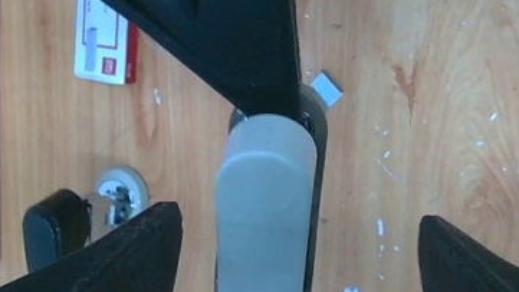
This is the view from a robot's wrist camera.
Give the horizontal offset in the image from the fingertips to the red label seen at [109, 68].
115 mm to the left
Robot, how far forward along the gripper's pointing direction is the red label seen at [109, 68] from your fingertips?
165 mm
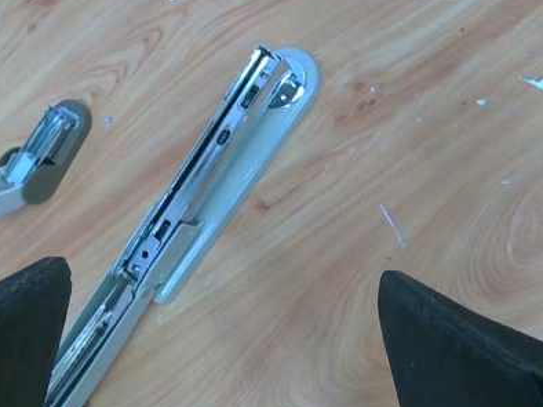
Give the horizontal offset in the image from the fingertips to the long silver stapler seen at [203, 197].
12 mm to the left
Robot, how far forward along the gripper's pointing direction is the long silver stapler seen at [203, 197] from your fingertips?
102 mm
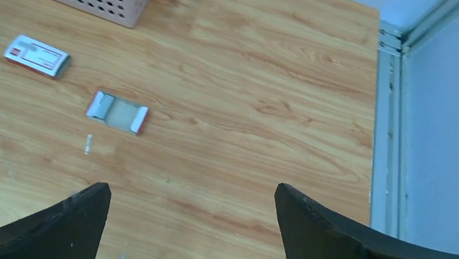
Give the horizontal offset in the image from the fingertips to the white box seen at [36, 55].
209 mm to the left
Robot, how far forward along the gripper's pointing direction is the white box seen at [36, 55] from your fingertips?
262 mm
